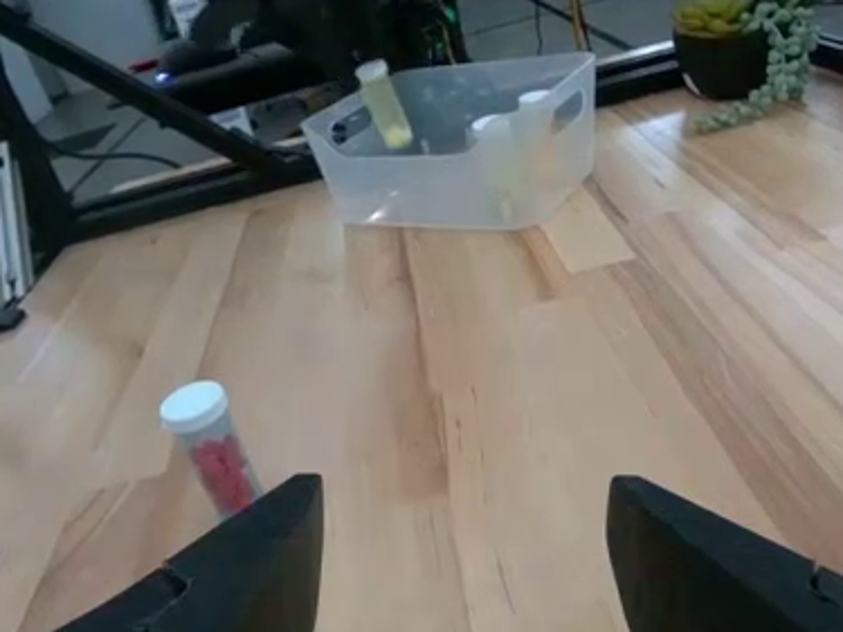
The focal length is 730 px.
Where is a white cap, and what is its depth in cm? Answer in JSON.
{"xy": [194, 408], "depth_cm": 28.8}
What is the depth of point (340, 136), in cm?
57.2
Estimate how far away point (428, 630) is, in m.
0.249
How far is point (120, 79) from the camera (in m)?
0.646
